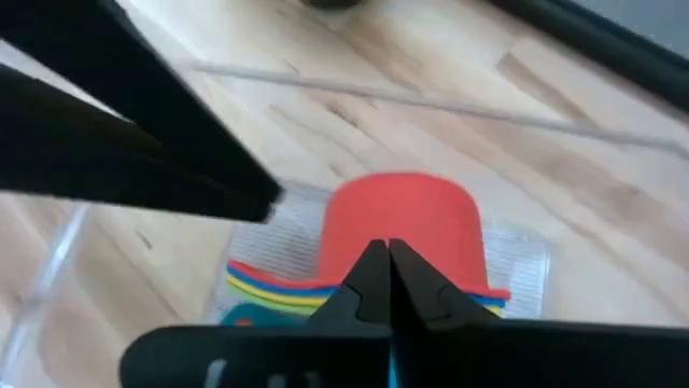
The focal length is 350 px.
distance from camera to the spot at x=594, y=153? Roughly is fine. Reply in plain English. The spot at x=594, y=153 has a depth from the camera of 9 in.
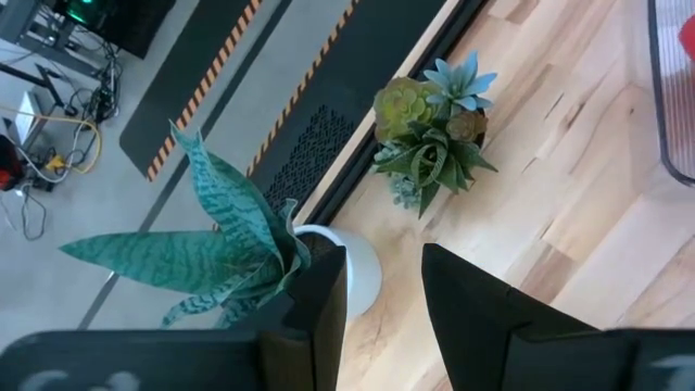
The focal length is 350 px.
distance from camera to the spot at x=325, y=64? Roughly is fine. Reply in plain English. The spot at x=325, y=64 has a depth from the camera of 61 in.
